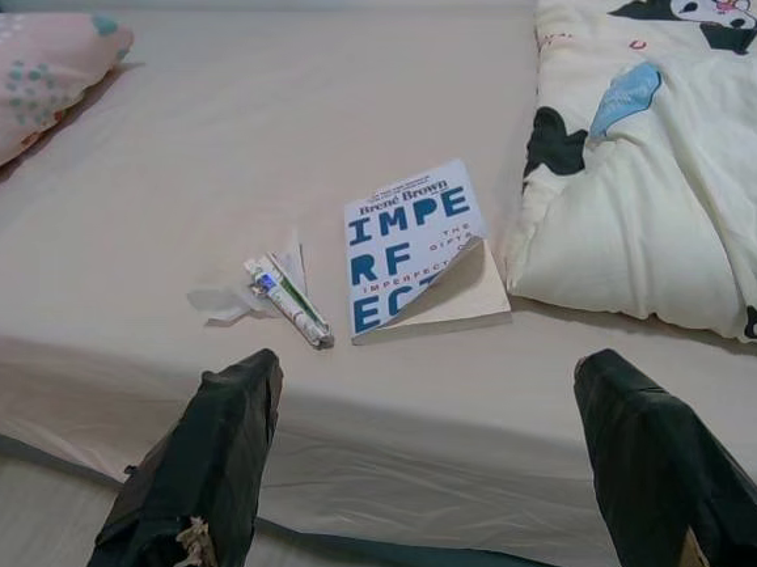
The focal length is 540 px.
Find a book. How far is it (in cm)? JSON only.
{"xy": [423, 275], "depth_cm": 47.6}
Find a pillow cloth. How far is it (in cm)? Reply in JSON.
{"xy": [28, 66], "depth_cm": 73.2}
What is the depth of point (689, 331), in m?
0.435
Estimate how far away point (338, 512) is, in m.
0.515
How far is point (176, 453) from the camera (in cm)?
7.0
